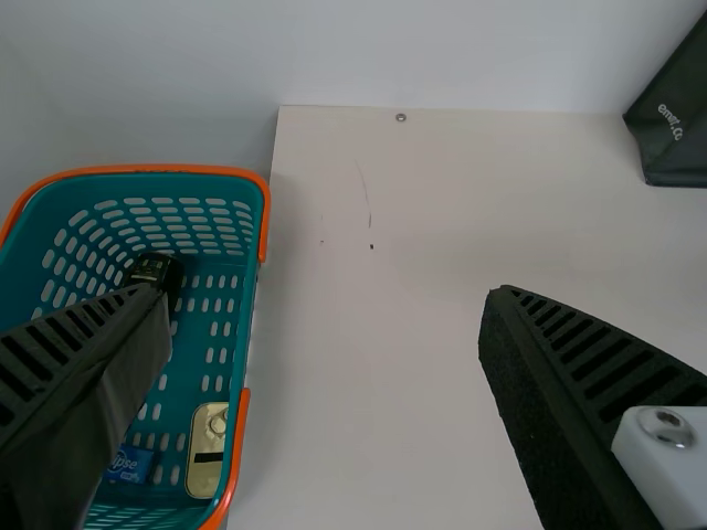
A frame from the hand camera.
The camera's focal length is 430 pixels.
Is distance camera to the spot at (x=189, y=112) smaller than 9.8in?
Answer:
No.
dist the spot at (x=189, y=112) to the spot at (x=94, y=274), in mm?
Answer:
Roughly 255mm.
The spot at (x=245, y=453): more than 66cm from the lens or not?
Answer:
No.
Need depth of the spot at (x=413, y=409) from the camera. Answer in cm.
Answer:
Roughly 42.3cm.
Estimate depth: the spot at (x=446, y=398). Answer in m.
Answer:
Roughly 0.428m.
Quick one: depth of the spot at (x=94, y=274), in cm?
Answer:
Roughly 54.4cm.
